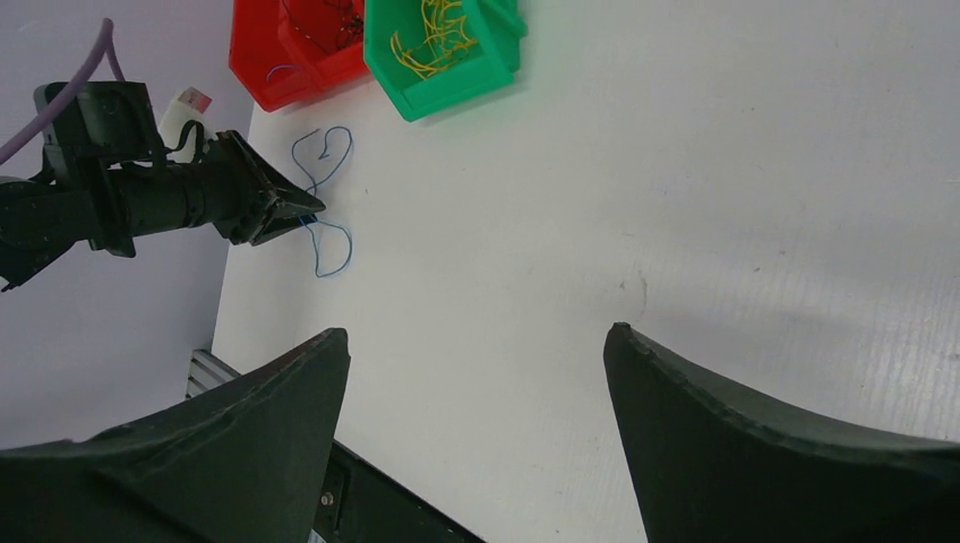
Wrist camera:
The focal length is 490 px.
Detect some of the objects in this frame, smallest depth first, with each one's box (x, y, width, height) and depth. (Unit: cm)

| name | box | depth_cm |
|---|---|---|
| green plastic bin | [363, 0, 163, 121] | 38.6 |
| yellow string | [389, 0, 89, 80] | 46.5 |
| red plastic bin | [277, 0, 92, 93] | 53.5 |
| red plastic bin | [229, 0, 93, 112] | 59.9 |

